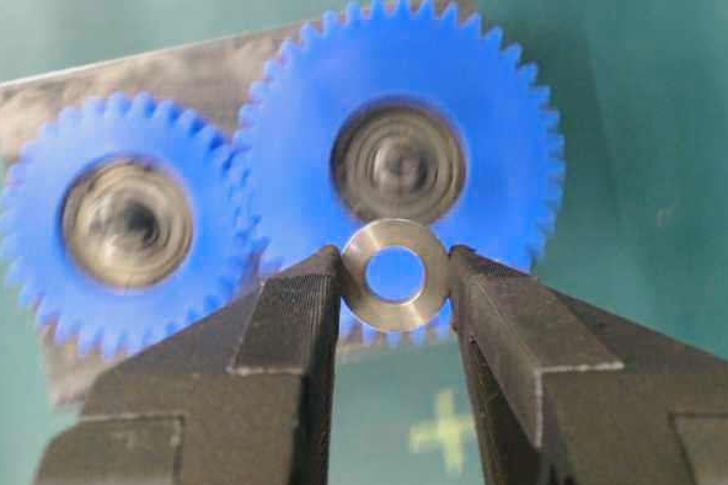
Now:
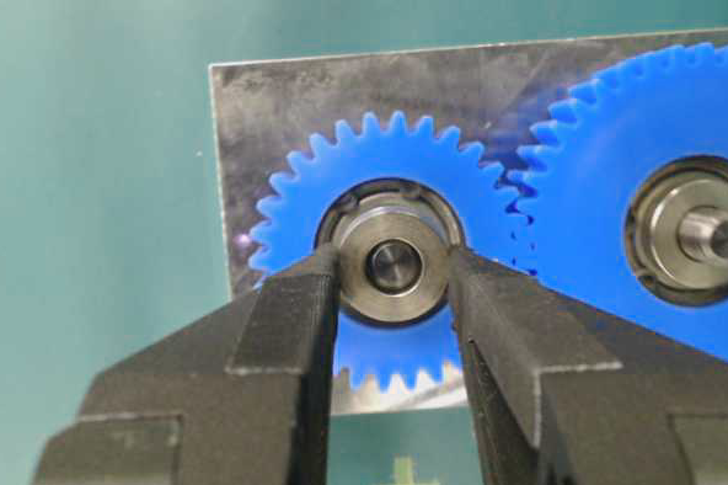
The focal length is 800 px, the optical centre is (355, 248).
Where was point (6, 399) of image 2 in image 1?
out of view
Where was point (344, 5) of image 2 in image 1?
[121, 25]
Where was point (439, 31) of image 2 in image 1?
[210, 36]
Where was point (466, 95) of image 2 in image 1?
[221, 83]
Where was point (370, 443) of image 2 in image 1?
hidden
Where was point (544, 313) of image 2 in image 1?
on the gripper
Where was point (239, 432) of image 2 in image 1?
on the gripper
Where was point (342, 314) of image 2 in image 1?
moved
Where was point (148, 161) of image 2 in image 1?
out of view
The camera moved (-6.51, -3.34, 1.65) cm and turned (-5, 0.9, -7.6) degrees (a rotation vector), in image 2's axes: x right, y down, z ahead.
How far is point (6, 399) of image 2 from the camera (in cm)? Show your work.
In image 1: out of view, so can't triangulate
Depth: about 24.8 cm
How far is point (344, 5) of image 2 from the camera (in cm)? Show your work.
In image 1: (121, 25)
Lens distortion: small
Corrected for the turn = (121, 25) rotated by (5, -0.9, 7.6) degrees = (137, -85)
Shift in x = 137 - 344 = -207 px
Pixels from centre = 137 - 355 = -218 px
Depth = (focal length * move right - pixels from centre * move ahead) / shift = (800 * (-6.51) - (-218) * 1.65) / (-207) = (-5208 - (-359.7)) / (-207) = -4848.3 / (-207) = 23.4 cm
